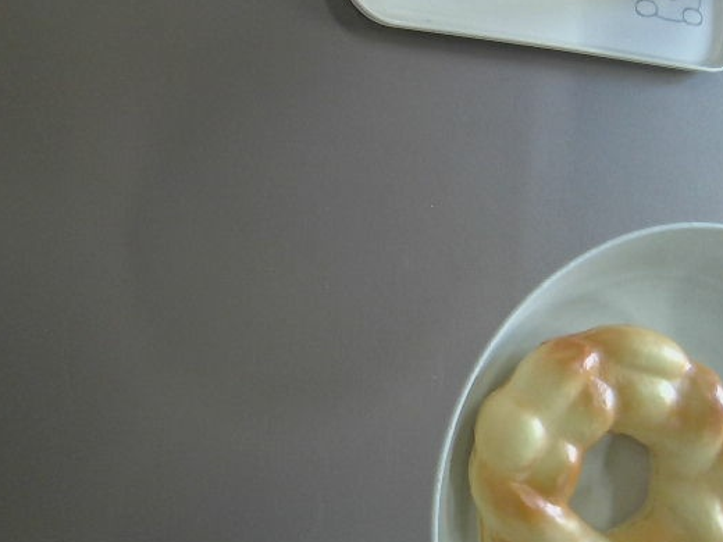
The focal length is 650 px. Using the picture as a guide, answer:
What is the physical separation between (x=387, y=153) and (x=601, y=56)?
171 millimetres

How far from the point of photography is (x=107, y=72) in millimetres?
334

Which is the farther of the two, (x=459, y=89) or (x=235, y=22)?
(x=459, y=89)

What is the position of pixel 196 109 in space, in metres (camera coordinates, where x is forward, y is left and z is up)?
(0.351, 0.090, 0.089)

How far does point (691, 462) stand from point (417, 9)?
298 millimetres

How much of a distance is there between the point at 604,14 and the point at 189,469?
388mm

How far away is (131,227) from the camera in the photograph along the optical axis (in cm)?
34.2

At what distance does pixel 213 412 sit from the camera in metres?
0.361

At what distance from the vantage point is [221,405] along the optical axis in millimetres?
363

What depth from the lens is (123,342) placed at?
34.3 cm

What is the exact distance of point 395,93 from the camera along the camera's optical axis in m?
0.389

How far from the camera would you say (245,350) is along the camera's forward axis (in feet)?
1.201

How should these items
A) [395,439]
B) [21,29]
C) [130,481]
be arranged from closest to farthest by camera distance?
[21,29] → [130,481] → [395,439]

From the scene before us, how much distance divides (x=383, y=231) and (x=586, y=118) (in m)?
0.164

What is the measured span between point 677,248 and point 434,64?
0.761 ft

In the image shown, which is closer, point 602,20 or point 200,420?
point 200,420

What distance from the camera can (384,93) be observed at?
38.7cm

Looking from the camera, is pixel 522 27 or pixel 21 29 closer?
pixel 21 29

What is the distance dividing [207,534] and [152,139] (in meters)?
0.221

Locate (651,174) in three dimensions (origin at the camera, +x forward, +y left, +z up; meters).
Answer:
(0.455, -0.202, 0.067)

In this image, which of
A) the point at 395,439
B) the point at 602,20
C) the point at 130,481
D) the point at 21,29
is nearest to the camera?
the point at 21,29

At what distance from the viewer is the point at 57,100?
327 millimetres

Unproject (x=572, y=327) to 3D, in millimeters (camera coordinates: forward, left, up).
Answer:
(201, -64, -17)
